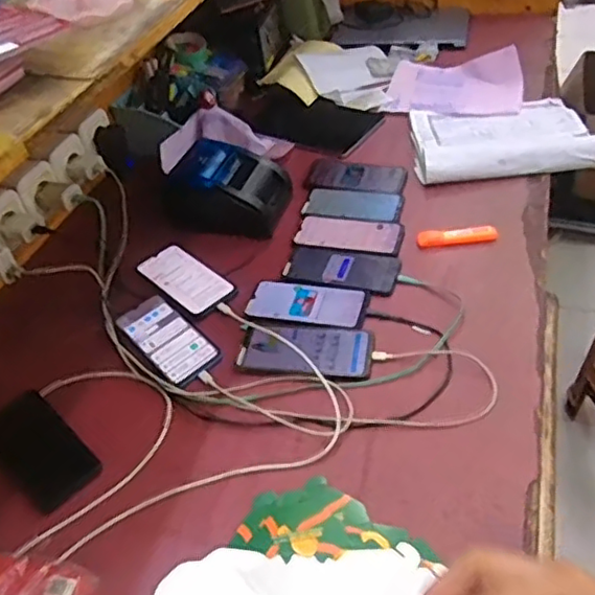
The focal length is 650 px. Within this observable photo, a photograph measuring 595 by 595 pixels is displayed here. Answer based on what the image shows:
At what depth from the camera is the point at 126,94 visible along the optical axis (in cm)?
125.7

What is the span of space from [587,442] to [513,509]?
3.633 ft

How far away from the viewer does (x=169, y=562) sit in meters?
0.67

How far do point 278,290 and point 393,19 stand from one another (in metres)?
1.00

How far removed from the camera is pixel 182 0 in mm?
663

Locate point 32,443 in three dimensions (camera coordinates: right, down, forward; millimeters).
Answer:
(-296, 163, 754)

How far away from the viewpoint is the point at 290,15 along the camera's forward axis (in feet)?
5.09

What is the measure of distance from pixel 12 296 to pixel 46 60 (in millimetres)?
368

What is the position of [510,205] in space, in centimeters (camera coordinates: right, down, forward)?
(35.2, -15.2, 104.2)

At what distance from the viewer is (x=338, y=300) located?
903mm

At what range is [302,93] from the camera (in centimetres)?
134.6

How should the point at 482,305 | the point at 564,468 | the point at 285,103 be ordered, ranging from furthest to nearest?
1. the point at 564,468
2. the point at 285,103
3. the point at 482,305

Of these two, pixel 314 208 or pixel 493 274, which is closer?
pixel 493 274

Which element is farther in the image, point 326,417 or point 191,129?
point 191,129

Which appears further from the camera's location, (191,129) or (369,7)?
(369,7)

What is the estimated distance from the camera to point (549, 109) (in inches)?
47.67

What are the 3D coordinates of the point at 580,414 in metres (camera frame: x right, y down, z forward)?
(0.756, 0.310, 1.717)

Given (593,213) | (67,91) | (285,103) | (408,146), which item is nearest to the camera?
(67,91)

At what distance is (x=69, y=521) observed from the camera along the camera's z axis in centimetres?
71.9

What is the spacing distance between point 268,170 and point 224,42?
49.0 centimetres

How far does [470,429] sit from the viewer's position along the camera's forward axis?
733mm

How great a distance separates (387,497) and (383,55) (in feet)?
3.58

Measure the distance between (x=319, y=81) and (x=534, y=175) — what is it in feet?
1.72
